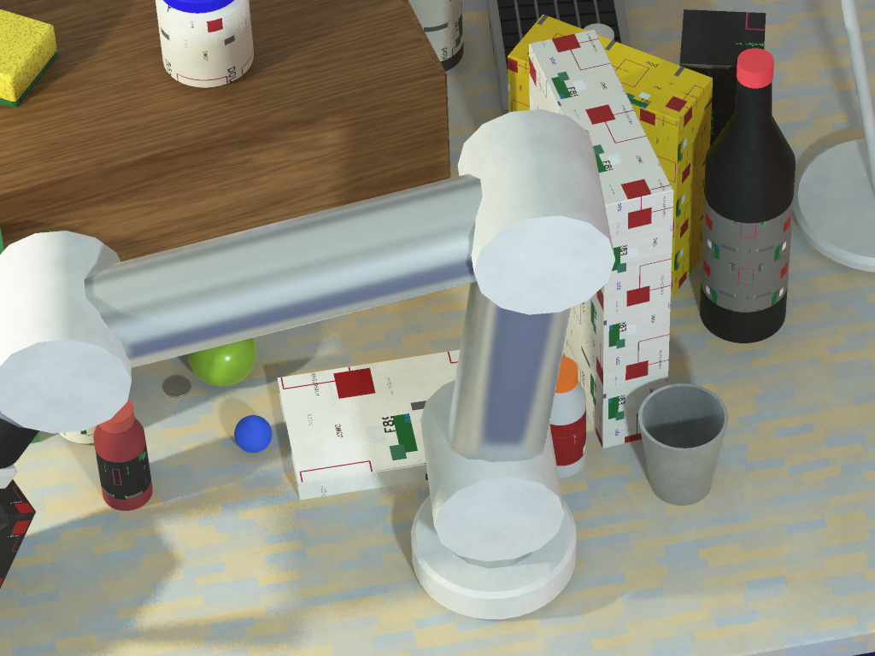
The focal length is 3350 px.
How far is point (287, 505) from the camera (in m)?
2.823
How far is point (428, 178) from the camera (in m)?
2.920
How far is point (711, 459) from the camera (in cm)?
276.6
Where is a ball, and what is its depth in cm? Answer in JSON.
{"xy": [253, 434], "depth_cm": 284.1}
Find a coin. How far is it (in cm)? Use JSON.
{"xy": [177, 387], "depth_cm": 291.5}
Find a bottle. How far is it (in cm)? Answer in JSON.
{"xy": [123, 460], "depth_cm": 277.7}
